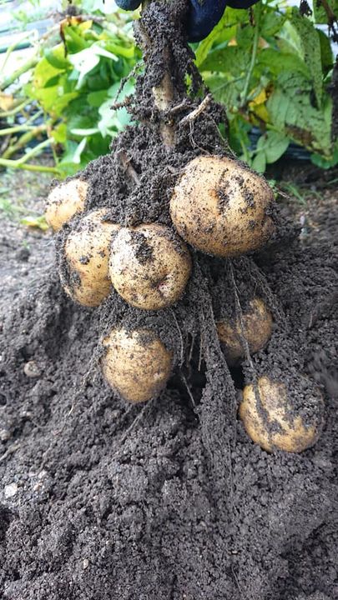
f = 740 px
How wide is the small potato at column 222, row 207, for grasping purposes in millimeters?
78mm

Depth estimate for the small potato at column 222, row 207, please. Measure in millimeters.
541mm

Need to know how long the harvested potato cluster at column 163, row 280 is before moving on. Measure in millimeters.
271mm

